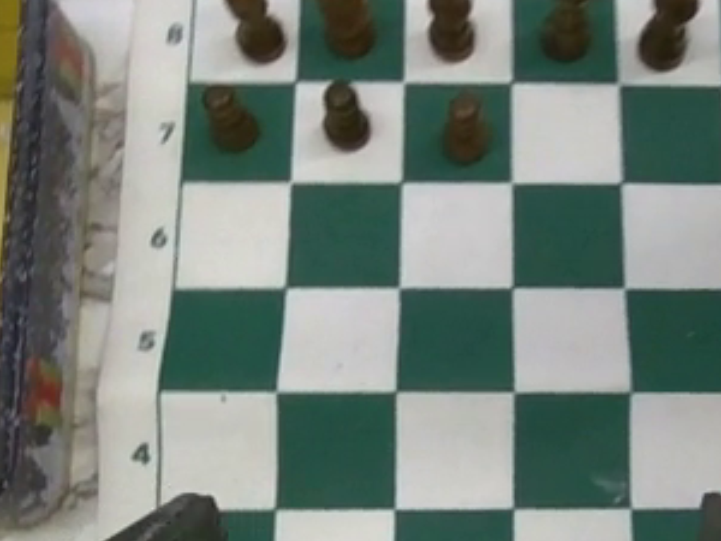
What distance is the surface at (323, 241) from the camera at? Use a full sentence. The distance between the lens and the surface at (323, 241) is 352 millimetres.
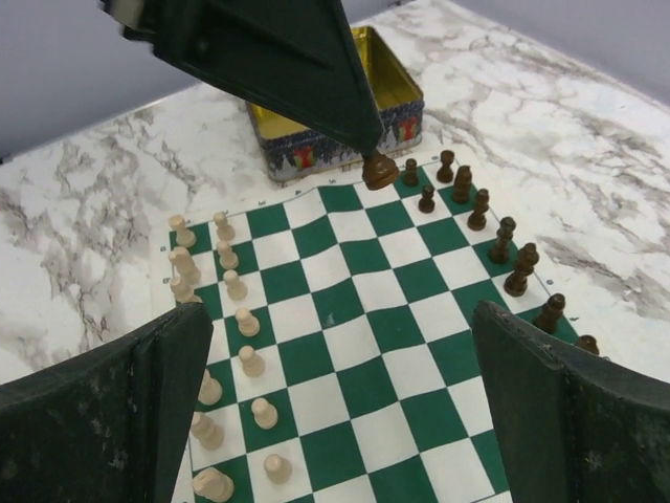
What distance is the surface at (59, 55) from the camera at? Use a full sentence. The distance between the lens and the surface at (59, 55) is 540 millimetres.
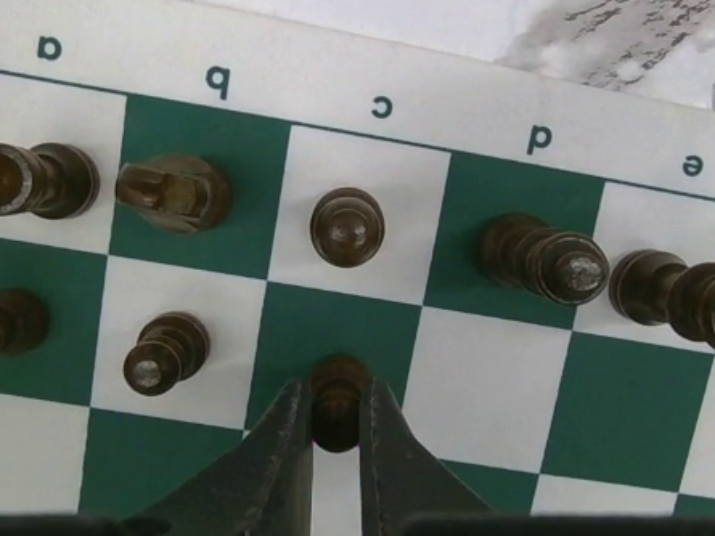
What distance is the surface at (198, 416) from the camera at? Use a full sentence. The distance between the lens and the surface at (198, 416) is 167 millimetres.
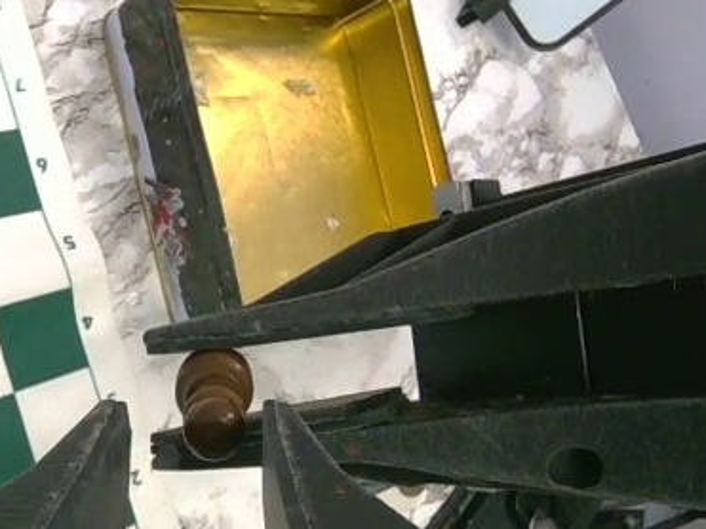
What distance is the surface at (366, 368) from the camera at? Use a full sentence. The distance between the lens and the surface at (366, 368) is 481 millimetres.
